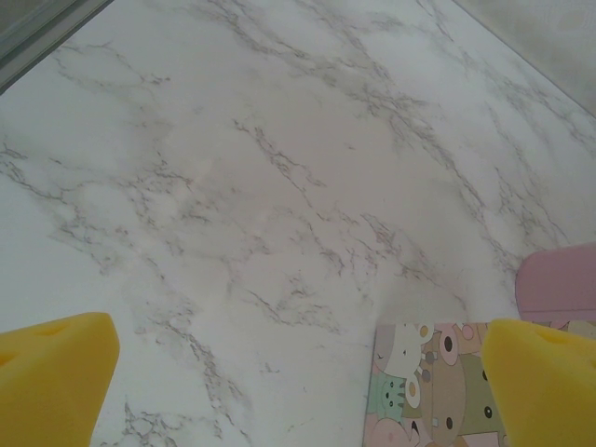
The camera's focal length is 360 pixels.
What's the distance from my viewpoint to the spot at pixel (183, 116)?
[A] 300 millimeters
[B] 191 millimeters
[A]
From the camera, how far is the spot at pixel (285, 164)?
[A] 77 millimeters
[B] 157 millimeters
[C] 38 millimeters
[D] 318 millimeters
[D]
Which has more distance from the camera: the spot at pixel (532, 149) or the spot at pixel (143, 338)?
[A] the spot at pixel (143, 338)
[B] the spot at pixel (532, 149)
[B]
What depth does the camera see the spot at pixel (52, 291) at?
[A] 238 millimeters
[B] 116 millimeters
[A]
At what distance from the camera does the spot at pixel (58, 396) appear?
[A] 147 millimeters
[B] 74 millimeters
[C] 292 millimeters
[B]
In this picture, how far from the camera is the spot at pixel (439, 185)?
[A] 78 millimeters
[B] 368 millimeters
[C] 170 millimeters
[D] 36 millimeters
[B]
